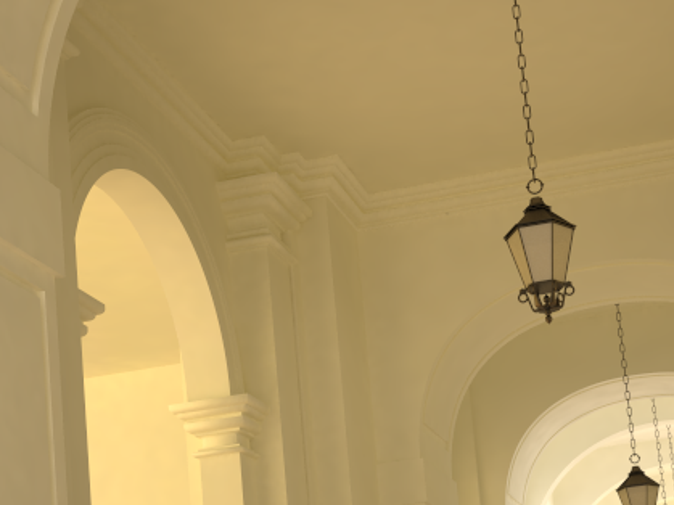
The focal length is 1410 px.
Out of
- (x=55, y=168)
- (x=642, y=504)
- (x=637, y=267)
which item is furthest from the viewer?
(x=642, y=504)

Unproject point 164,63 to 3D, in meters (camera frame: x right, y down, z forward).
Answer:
(-1.29, -1.38, 11.38)

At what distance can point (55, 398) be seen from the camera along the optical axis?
6431 millimetres

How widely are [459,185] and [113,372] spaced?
24.3ft

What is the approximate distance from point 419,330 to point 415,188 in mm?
1346

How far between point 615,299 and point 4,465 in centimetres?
962

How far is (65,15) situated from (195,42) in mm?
4124

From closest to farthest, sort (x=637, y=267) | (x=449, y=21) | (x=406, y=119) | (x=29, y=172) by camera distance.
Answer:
(x=29, y=172)
(x=449, y=21)
(x=406, y=119)
(x=637, y=267)

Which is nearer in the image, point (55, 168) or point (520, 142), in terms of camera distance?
point (55, 168)

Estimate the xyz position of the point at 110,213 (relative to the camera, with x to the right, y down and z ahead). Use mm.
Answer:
(-2190, -344, 14290)

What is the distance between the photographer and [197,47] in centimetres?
1118

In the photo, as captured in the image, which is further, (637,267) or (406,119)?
(637,267)

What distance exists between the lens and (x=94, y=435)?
63.6 feet

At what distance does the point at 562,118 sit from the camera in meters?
12.7

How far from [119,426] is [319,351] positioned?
7.20 meters

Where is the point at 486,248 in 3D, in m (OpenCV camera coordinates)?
(1.43, -0.04, 13.71)

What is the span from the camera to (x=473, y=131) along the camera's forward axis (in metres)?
12.8

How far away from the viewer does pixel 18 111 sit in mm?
6664

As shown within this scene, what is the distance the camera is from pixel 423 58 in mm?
11550

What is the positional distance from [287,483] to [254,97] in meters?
3.13

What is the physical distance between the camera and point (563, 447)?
22665 mm

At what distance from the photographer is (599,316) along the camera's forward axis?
58.4 feet

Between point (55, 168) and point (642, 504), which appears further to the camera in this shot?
point (642, 504)
